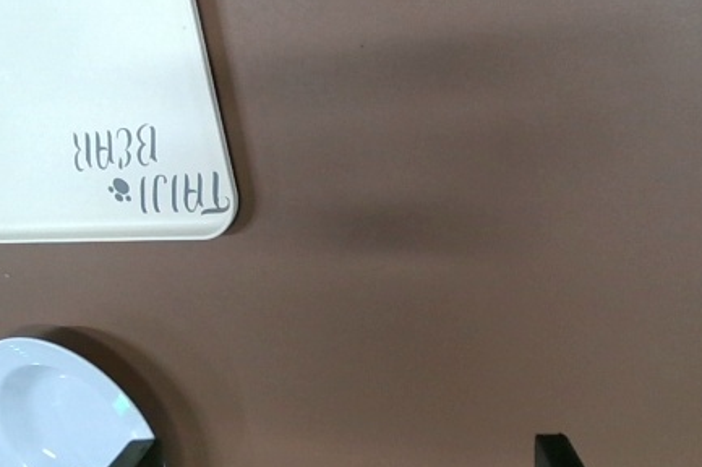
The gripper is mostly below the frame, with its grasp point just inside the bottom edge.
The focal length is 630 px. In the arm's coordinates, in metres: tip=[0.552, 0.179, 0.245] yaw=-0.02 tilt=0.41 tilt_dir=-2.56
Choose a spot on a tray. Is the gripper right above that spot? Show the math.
Tray: pixel (44, 109)
Going straight down, the gripper lands at: (507, 185)
Offset right in the image: about -0.351 m
Offset up in the image: about 0.031 m
Image right, in the arm's axes = (cos(yaw), sin(yaw)) = (cos(-0.02), sin(-0.02)) = (1.000, -0.020)
Image up, in the arm's axes = (-sin(yaw), cos(yaw)) = (0.020, 1.000)
Move = offset right * image right + offset up * image up = -0.351 * (1.000, -0.020) + 0.031 * (0.020, 1.000) = (-0.350, 0.038) m
New position = tip + move = (0.552, 0.179) + (-0.350, 0.038) = (0.202, 0.217) m
Distance to move = sqrt((-0.350)^2 + 0.038^2) = 0.352 m
Lined up (within 0.02 m)? 0.352 >= 0.02, so no
